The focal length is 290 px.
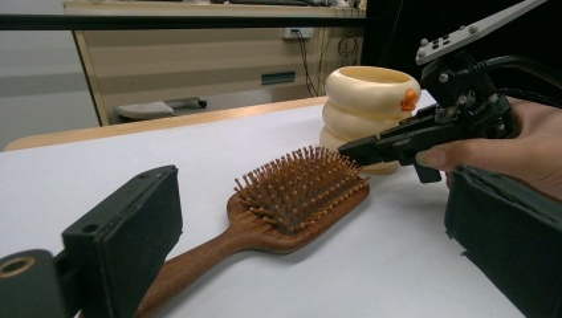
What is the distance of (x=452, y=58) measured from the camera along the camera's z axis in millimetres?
203

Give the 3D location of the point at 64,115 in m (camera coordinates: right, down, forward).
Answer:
(-0.888, -0.174, 1.169)

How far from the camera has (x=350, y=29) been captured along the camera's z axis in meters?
1.656

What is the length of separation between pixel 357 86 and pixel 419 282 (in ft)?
0.592

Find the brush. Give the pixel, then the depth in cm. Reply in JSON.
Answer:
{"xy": [298, 192], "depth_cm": 23.2}

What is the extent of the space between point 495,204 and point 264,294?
0.151 m

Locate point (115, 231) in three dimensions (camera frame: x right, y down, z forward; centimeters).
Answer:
(-3.5, 1.6, 6.0)

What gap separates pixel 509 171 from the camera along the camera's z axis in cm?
19.0

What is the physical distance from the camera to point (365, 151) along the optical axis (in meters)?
0.270

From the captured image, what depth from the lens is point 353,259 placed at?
21.3 cm

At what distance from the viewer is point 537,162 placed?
0.183 meters

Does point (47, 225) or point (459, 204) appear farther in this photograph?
point (47, 225)

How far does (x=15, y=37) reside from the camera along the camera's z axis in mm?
994

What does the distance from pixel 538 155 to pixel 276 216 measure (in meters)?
0.178

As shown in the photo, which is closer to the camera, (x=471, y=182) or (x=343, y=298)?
(x=471, y=182)

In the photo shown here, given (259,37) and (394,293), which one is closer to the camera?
(394,293)

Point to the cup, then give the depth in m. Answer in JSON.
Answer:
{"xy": [371, 106], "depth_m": 0.283}

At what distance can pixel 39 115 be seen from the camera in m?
1.125

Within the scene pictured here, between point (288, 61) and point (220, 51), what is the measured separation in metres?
0.383
